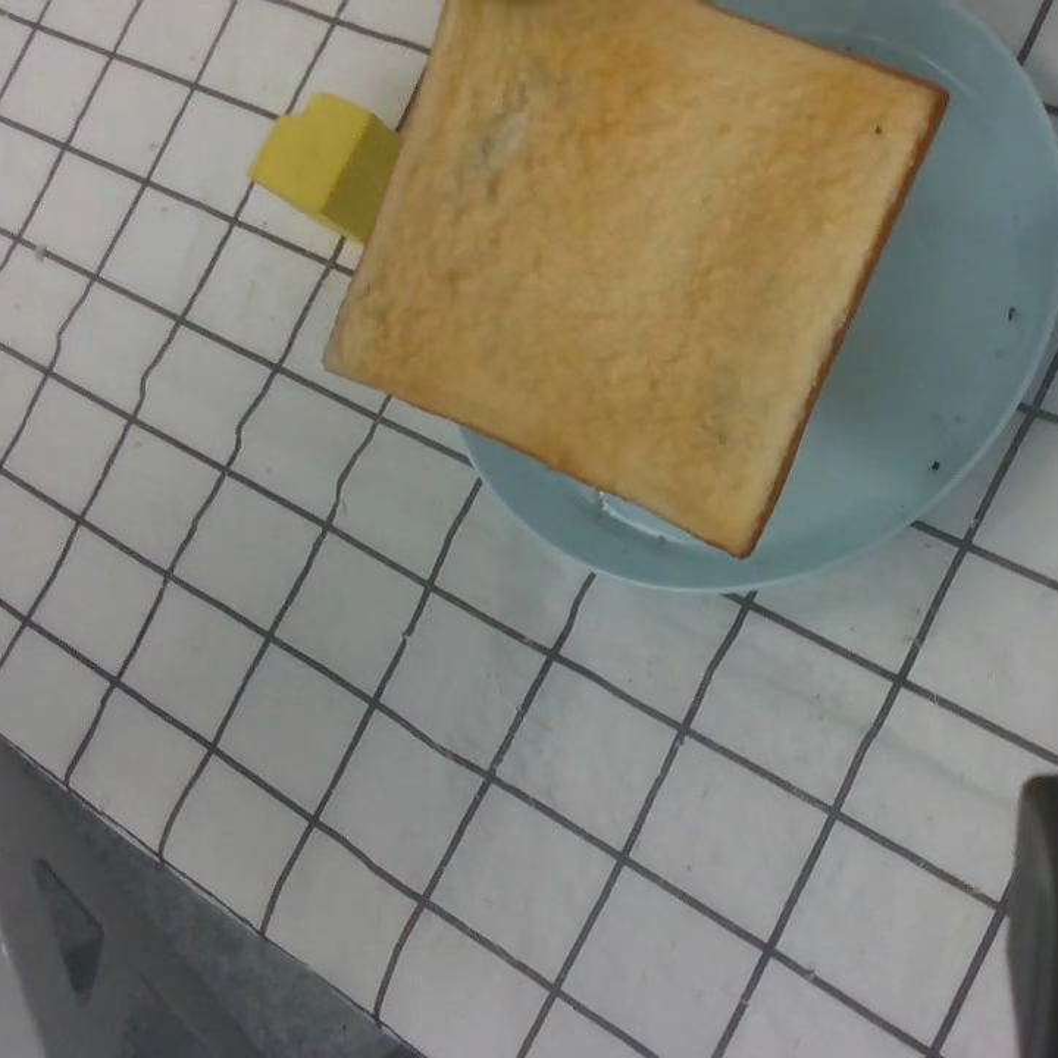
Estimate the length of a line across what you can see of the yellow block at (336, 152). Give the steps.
Actual span ≈ 3.7 cm
Edge pixels: (304, 211), (361, 108)
Span in the image = √((361 - 304)² + (211 - 108)²) = 118 px
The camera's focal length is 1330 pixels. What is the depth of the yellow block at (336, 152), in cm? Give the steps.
Depth = focal length · actual span / span in the image = 1330 · 3.7 / 118 = 41.7 cm
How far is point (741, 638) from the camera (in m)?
0.37
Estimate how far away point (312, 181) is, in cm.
41.9
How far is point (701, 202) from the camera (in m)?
0.33
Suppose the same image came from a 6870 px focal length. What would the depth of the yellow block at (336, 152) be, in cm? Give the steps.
Depth = focal length · actual span / span in the image = 6870 · 3.7 / 118 = 215.4 cm
